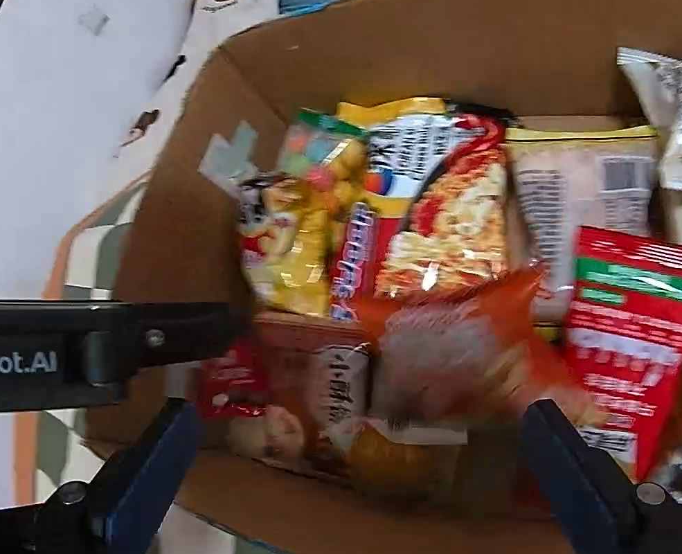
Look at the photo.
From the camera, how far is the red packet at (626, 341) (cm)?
14.5 centimeters
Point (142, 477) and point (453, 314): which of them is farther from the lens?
point (453, 314)
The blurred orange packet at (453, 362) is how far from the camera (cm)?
14.9 centimeters
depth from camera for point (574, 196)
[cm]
18.0 centimeters
